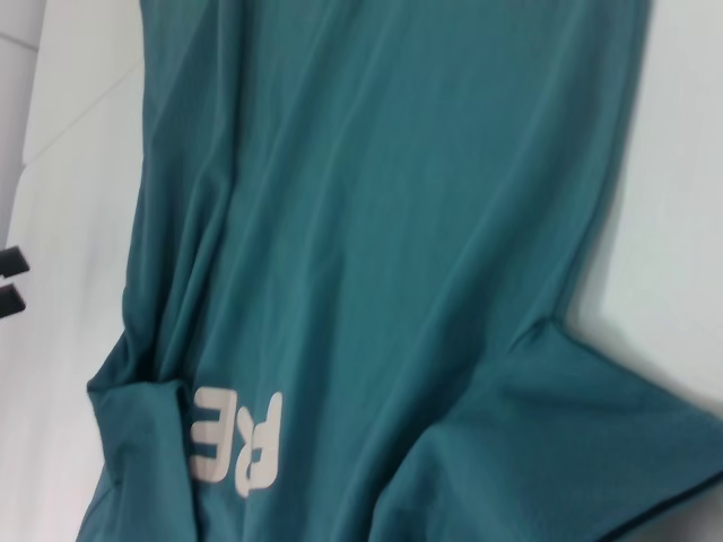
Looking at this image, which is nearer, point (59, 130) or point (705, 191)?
point (705, 191)

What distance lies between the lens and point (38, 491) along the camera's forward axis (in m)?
0.614

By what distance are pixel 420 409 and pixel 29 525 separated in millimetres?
494

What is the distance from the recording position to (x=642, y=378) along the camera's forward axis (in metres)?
0.223

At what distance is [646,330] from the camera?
225 mm

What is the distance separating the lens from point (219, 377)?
40.5 centimetres

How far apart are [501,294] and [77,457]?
44.0 centimetres

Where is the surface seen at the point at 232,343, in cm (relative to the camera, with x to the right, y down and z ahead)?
(-8.0, 4.1, 40.3)

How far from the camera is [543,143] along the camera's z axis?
0.872 feet

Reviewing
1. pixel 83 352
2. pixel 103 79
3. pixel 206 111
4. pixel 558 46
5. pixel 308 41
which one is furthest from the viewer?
pixel 103 79

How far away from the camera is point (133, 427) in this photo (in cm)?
42.1

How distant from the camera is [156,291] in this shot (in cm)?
46.4

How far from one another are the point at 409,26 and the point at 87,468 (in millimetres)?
420

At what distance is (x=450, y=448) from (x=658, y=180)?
0.121m

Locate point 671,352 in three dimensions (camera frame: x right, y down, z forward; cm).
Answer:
(9.6, 2.5, 21.8)

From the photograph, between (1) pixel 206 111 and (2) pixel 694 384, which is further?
(1) pixel 206 111

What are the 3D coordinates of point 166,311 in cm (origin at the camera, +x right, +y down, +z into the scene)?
(-13.3, 2.5, 45.5)

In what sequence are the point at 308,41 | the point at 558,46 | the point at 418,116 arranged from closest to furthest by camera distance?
the point at 558,46 → the point at 418,116 → the point at 308,41

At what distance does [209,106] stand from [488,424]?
330 mm

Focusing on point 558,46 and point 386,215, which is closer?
point 558,46

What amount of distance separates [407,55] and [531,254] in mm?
136

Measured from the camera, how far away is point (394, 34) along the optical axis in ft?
1.151

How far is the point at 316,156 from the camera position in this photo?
1.252 feet
